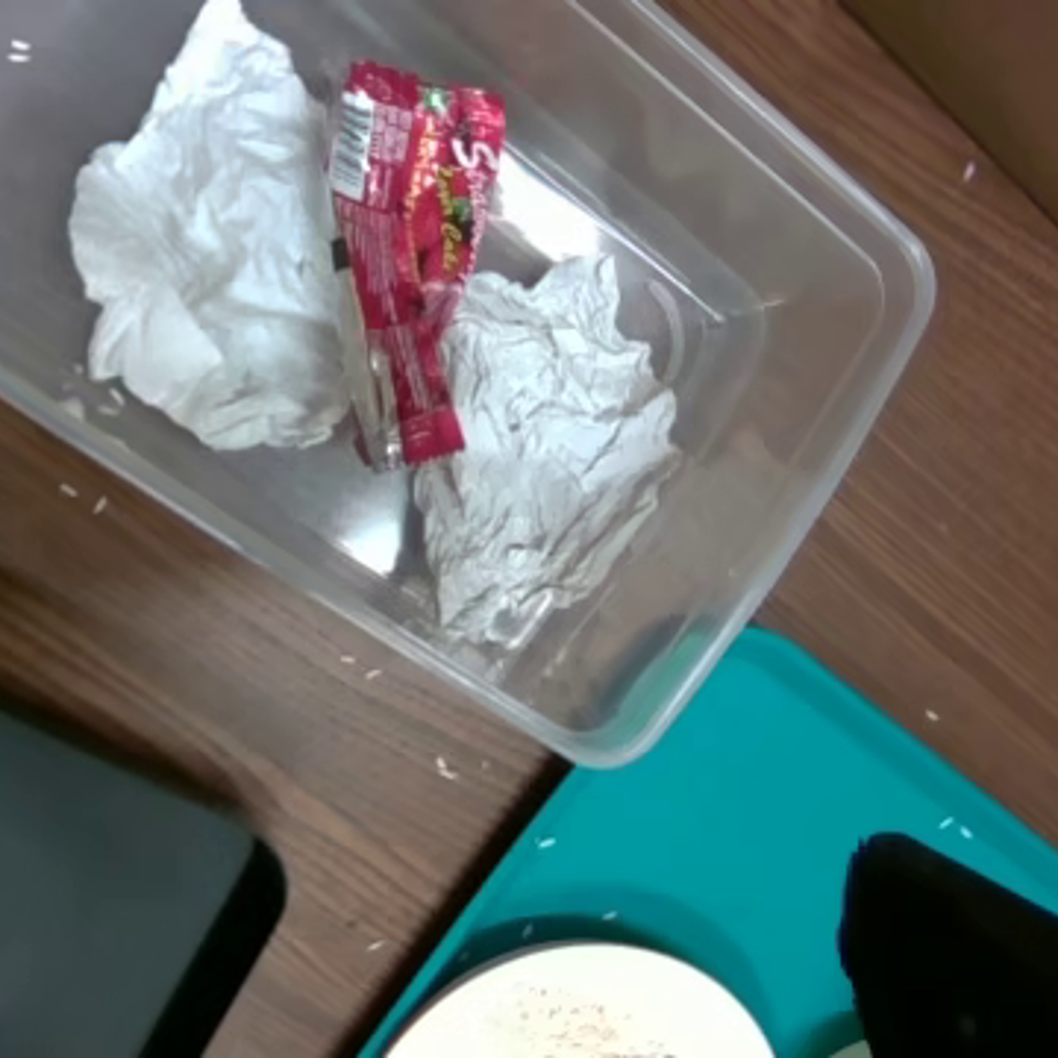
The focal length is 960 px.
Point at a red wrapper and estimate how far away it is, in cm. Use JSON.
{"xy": [418, 145], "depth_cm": 32.5}
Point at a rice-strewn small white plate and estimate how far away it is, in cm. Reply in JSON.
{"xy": [580, 1000], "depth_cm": 39.0}
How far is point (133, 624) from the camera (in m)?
0.354
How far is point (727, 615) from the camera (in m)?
0.277
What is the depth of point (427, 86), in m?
0.325
